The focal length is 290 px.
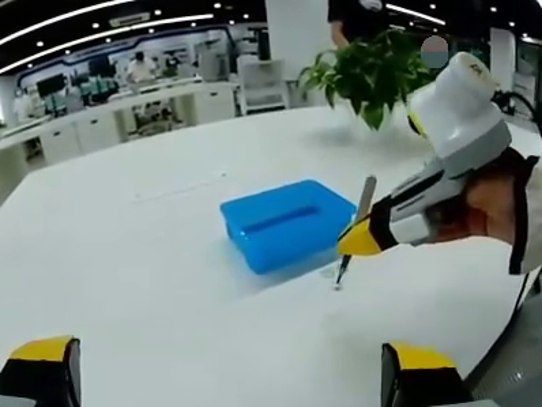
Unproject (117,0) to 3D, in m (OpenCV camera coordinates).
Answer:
(-2.349, -3.337, 3.306)

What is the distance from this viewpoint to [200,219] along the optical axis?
19.22 inches

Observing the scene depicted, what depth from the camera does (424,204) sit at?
19.7 cm

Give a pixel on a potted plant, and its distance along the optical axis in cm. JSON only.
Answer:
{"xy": [372, 76], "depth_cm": 62.0}

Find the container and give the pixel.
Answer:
(289, 225)

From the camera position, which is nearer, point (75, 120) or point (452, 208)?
point (452, 208)

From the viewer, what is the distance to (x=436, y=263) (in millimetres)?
352

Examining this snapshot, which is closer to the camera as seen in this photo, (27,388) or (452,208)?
(27,388)

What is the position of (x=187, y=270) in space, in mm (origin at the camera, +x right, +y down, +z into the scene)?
(-113, 92, 373)

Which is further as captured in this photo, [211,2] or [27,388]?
[211,2]

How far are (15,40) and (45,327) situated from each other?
623.7 centimetres

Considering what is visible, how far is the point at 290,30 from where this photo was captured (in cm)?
307.7

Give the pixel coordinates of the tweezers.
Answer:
(367, 196)

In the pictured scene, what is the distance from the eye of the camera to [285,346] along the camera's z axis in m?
0.27

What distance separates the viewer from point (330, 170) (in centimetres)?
64.1

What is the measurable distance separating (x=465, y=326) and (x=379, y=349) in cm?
11.5

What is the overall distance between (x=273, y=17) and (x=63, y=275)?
3.93 metres

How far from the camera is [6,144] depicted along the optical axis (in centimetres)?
193.2

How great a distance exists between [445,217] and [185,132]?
3.301 feet

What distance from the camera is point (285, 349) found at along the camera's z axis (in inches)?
10.37
